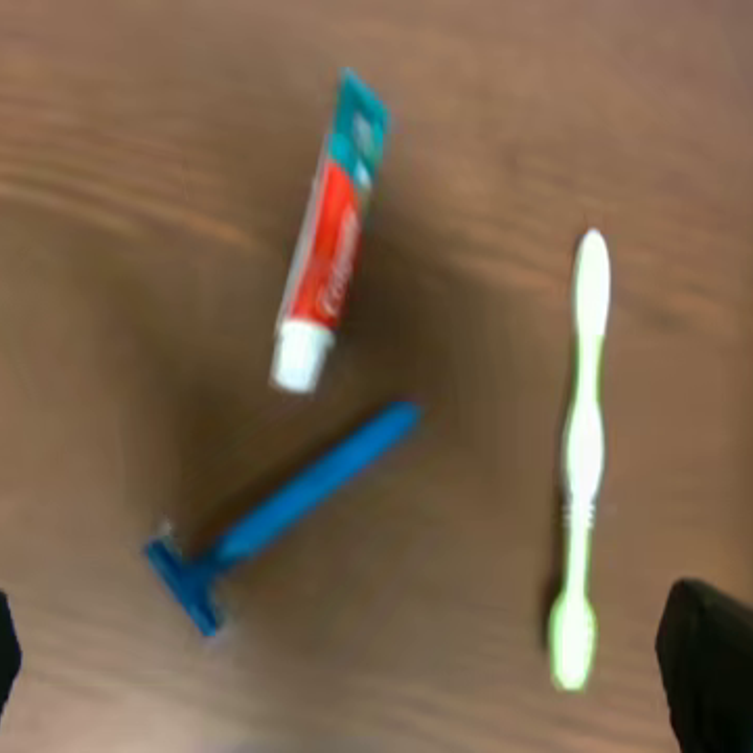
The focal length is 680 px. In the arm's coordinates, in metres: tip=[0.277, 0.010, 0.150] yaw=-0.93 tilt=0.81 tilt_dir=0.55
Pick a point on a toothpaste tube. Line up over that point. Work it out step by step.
Toothpaste tube: at (354, 139)
Going straight down, the gripper lands at: (272, 624)
Offset right in the image ≈ 0.029 m
Offset up in the image ≈ 0.199 m
Image right, in the arm's axes = (cos(yaw), sin(yaw)) = (cos(-0.93), sin(-0.93)) = (0.598, -0.802)
Image up, in the arm's axes = (-sin(yaw), cos(yaw)) = (0.802, 0.598)
Move = offset right × image right + offset up × image up = 0.029 × (0.598, -0.802) + 0.199 × (0.802, 0.598) = (0.177, 0.096) m
Target = tip + move = (0.277, 0.010) + (0.177, 0.096) = (0.454, 0.106) m
Length of the move = √(0.177² + 0.096²) = 0.201 m
Lined up already (within 0.02 m)? 0.201 ≥ 0.02, so no
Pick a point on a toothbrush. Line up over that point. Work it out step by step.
Toothbrush: at (582, 438)
Going straight down, the gripper lands at: (272, 624)
Offset right in the image ≈ 0.124 m
Offset up in the image ≈ 0.073 m
Image right, in the arm's axes = (cos(yaw), sin(yaw)) = (cos(-0.93), sin(-0.93)) = (0.598, -0.802)
Image up, in the arm's axes = (-sin(yaw), cos(yaw)) = (0.802, 0.598)
Move = offset right × image right + offset up × image up = 0.124 × (0.598, -0.802) + 0.073 × (0.802, 0.598) = (0.133, -0.056) m
Target = tip + move = (0.277, 0.010) + (0.133, -0.056) = (0.410, -0.046) m
Length of the move = √(0.133² + (-0.056)²) = 0.144 m
Lined up already (within 0.02 m)? 0.144 ≥ 0.02, so no
